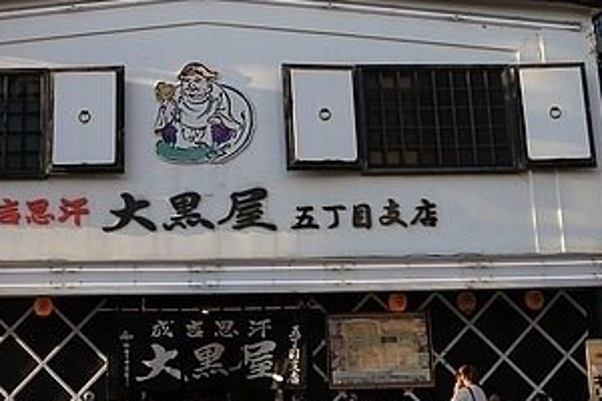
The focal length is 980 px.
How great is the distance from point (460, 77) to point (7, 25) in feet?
21.8

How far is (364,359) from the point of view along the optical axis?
1402 cm

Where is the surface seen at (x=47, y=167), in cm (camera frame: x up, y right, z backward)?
(46, -352, -1324)

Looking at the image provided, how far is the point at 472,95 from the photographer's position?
14.6 metres

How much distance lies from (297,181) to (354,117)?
1223mm

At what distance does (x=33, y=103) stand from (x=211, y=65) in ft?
8.61

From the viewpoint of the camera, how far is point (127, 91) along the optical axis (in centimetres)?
1371

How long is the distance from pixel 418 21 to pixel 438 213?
2898 millimetres

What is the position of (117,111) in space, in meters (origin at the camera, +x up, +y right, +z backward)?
(1.25, -2.56, -13.43)

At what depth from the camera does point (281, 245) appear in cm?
1354

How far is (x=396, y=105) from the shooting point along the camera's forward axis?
47.2 ft

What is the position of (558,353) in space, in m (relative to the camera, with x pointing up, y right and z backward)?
(-2.18, 3.63, -14.61)

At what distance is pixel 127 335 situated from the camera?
1323 centimetres

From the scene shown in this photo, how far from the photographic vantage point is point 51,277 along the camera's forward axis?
41.4 ft

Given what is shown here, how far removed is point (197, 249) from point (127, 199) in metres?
1.20

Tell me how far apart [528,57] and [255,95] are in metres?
4.09

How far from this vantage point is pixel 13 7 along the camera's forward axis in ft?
45.3

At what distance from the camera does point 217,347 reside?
1341cm
